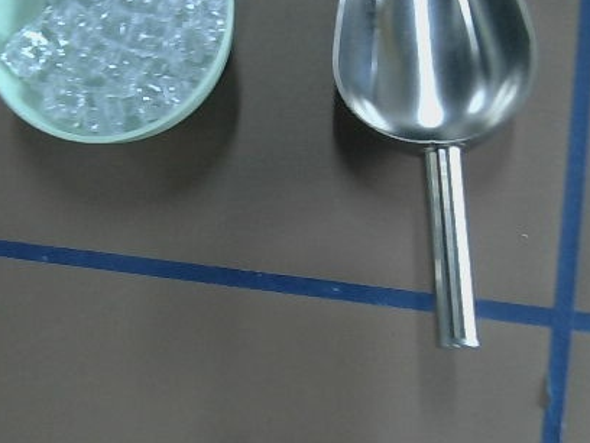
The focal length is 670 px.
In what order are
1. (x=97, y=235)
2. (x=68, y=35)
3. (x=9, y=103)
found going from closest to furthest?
(x=9, y=103) < (x=68, y=35) < (x=97, y=235)

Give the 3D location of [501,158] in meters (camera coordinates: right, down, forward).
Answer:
(0.111, -0.034, 0.364)

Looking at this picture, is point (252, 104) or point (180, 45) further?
point (252, 104)

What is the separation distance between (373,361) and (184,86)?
0.18m

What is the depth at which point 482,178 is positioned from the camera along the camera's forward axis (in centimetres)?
36.4

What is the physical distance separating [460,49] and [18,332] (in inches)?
11.51

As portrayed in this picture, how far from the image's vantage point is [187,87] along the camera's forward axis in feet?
1.14

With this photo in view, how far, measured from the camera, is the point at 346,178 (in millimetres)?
373

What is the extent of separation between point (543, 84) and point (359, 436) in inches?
8.43

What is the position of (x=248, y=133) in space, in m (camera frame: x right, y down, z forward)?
(-0.027, -0.050, 0.382)

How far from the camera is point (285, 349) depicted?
1.203 ft

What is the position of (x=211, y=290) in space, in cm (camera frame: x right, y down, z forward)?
(-4.7, 3.9, 37.5)

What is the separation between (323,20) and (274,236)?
12.6cm

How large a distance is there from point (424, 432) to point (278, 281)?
0.367 ft

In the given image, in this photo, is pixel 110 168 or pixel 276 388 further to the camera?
pixel 110 168

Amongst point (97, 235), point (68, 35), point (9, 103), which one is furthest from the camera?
point (97, 235)

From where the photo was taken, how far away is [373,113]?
0.34 metres

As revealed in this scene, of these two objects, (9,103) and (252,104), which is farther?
(252,104)

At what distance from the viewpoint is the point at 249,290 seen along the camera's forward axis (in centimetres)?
37.3

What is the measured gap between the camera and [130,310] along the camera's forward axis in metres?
0.38

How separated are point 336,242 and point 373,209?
2.8cm

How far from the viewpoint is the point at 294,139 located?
1.242 feet

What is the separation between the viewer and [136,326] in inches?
14.89
